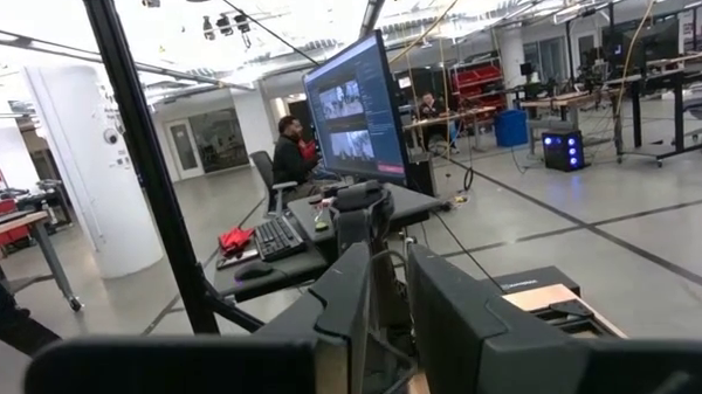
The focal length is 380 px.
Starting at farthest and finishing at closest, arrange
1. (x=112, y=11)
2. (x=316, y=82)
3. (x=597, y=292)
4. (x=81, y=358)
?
(x=597, y=292) > (x=316, y=82) > (x=112, y=11) > (x=81, y=358)

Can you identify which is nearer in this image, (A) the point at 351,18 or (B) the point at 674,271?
(B) the point at 674,271

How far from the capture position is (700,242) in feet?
8.832

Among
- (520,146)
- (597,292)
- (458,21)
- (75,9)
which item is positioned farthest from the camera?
(520,146)

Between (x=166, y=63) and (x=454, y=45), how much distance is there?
4163 mm

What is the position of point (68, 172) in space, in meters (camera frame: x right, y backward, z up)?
(-2.835, -3.794, 0.247)

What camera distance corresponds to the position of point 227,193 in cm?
526.8

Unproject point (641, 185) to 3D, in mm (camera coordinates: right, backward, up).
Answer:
(3027, -3914, 122)

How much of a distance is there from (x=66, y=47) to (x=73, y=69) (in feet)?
1.093

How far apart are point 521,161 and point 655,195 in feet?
7.379

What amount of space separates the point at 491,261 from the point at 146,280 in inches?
136.25

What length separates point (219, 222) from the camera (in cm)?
441.3

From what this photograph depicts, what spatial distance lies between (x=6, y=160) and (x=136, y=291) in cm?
311.8

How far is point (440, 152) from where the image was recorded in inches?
249.09

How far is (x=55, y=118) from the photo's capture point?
362.2 centimetres

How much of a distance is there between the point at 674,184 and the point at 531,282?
2.798 m

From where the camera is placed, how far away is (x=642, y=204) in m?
3.476

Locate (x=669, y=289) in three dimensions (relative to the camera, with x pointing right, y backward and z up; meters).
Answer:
(1.932, -2.281, -0.560)

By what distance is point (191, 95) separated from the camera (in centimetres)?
549.9

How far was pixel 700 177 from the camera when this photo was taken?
382.9cm

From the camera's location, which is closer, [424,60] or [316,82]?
[316,82]

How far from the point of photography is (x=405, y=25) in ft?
18.072
